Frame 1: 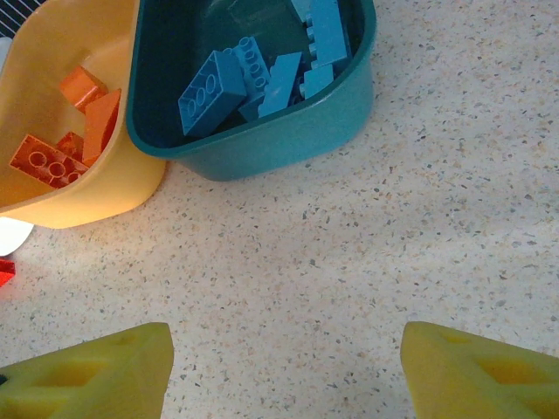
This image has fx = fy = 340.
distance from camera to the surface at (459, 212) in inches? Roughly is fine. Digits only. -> 7
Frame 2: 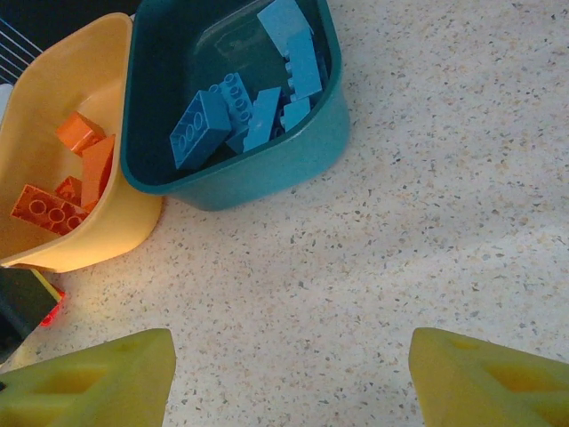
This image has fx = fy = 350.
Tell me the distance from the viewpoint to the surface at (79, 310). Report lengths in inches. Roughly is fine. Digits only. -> 12
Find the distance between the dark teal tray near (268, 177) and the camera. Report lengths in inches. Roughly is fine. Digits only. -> 9
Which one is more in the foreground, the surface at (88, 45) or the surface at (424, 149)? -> surface at (424, 149)
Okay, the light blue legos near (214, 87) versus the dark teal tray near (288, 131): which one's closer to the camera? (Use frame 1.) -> dark teal tray
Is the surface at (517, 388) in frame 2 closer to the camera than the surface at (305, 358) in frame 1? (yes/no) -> yes
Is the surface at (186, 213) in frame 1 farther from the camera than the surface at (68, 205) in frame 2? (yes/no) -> no
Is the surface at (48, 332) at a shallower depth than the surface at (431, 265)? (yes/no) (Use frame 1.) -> no
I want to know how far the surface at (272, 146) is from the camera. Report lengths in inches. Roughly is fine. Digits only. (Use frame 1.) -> 8
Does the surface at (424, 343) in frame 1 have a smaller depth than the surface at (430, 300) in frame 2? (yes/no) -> yes
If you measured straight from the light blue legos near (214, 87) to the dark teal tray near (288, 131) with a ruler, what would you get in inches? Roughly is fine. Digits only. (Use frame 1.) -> 3
